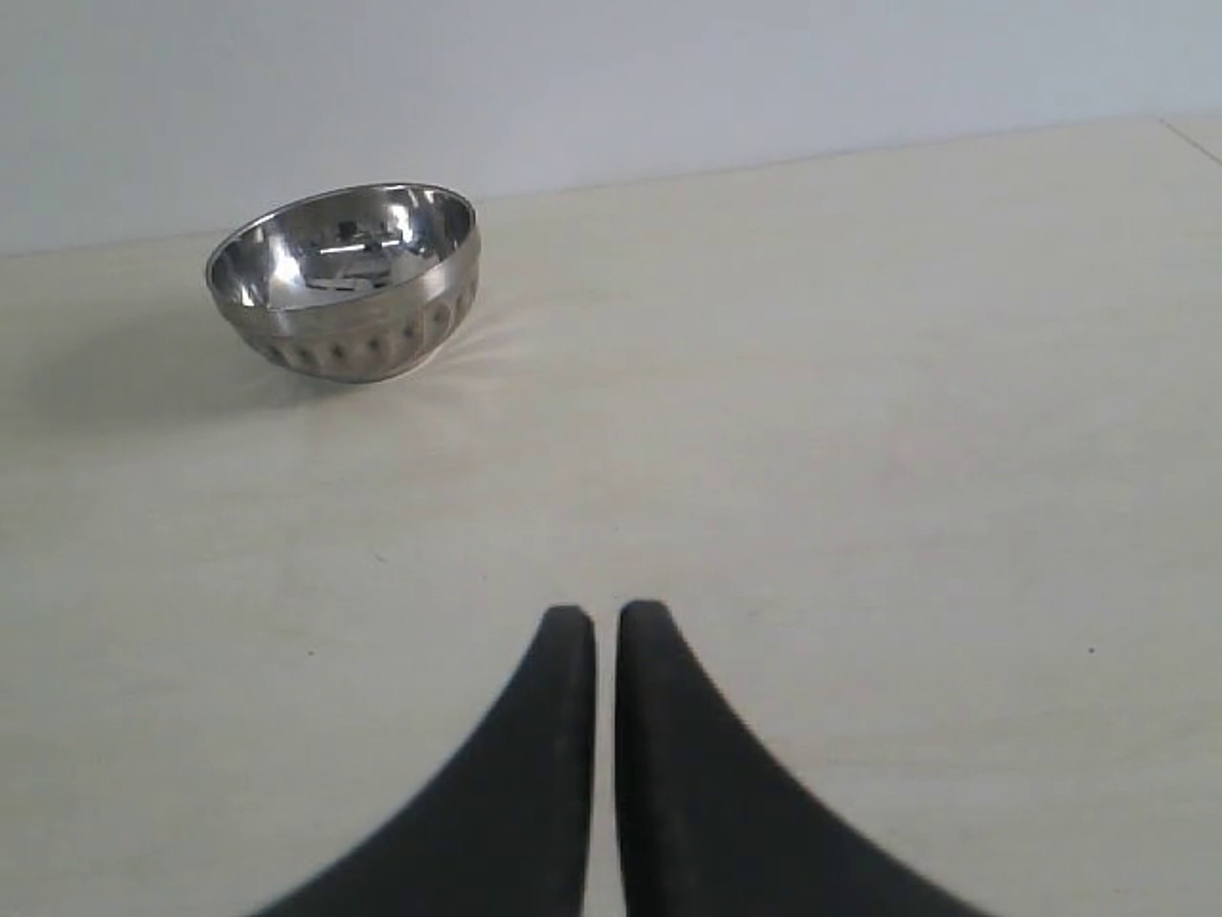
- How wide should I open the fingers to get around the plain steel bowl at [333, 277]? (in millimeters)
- 120mm
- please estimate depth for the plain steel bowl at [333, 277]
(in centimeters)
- 50.7cm
